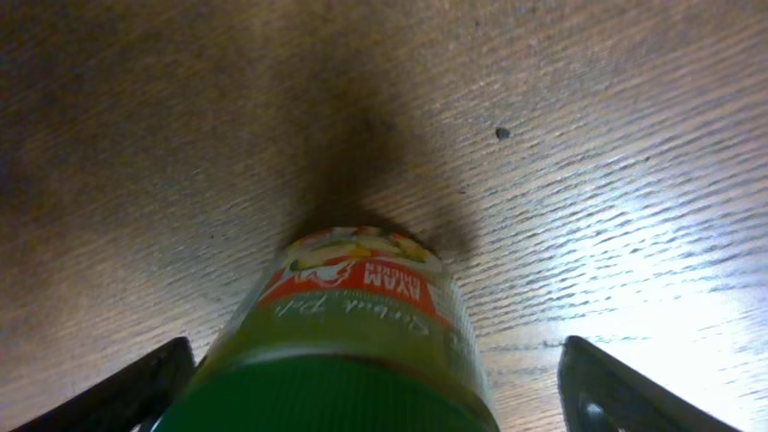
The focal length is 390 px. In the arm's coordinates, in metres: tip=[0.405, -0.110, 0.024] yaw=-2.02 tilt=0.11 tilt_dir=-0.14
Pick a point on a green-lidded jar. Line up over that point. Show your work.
Green-lidded jar: at (342, 354)
Going straight down, the gripper lands at: (384, 290)
Gap right in the picture ≈ -0.005 m
Gap up in the picture ≈ 0.022 m, ignoring height (the point only appears below the landing spot because of the viewpoint)
Picture right, in the arm's axes = (cos(yaw), sin(yaw)) = (cos(-2.02), sin(-2.02)) = (-0.434, -0.901)
Picture up, in the arm's axes = (-sin(yaw), cos(yaw)) = (0.901, -0.434)
Move = gap right × picture right + gap up × picture up = -0.005 × (-0.434, -0.901) + 0.022 × (0.901, -0.434) = (0.022, -0.005) m
New position = tip + move = (0.405, -0.110) + (0.022, -0.005) = (0.427, -0.115) m
Length of the move = √(0.022² + (-0.005)²) = 0.023 m
Lined up already (within 0.02 m)? 0.023 ≥ 0.02, so no
